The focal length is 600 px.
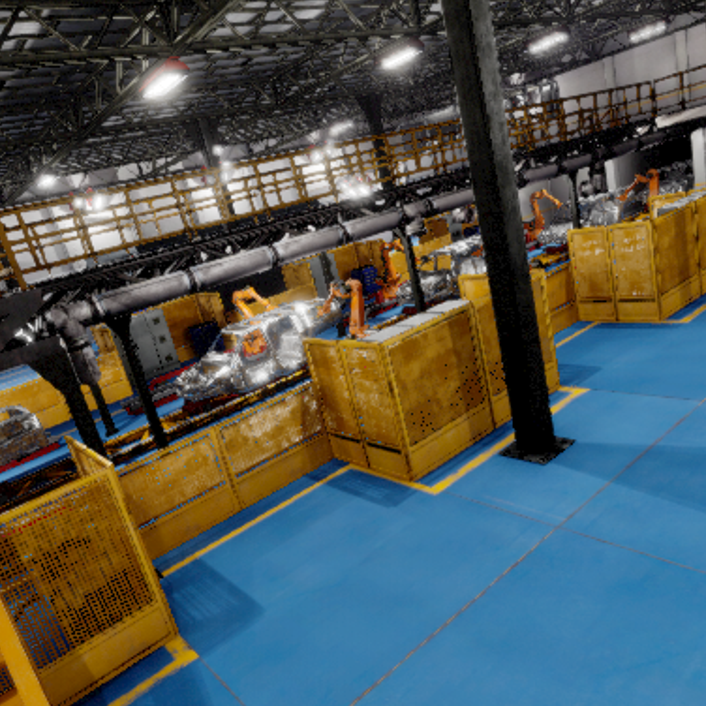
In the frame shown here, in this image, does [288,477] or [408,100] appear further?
[408,100]

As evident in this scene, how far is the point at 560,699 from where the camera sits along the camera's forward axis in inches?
193

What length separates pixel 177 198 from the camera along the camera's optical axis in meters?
12.3

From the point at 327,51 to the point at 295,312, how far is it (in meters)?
11.4

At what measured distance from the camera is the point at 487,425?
10195mm

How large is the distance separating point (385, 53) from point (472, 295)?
10041 millimetres

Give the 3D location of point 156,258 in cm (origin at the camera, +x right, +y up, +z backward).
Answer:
(-397, 186, -1209)

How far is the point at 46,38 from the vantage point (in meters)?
13.6

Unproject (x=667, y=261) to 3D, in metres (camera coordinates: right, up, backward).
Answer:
(6.99, 1.97, -13.79)

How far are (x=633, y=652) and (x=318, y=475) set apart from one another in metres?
5.83

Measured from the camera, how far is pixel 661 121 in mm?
23951

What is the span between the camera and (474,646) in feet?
18.6

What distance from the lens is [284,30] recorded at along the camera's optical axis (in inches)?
711

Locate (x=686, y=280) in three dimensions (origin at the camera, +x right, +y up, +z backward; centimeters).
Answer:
(776, 163, -1443)

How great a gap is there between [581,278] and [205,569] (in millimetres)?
11255

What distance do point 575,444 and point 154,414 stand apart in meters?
8.01

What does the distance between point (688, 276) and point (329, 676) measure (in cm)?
1288

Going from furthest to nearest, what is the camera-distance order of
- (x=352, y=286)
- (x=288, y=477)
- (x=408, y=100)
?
(x=408, y=100) > (x=352, y=286) > (x=288, y=477)

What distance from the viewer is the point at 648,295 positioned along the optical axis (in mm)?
13808

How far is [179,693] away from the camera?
5.92 m

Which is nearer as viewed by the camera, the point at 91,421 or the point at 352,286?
the point at 91,421

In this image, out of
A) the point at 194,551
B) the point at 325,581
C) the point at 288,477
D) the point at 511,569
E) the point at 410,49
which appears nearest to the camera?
the point at 511,569

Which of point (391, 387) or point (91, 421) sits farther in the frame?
point (391, 387)
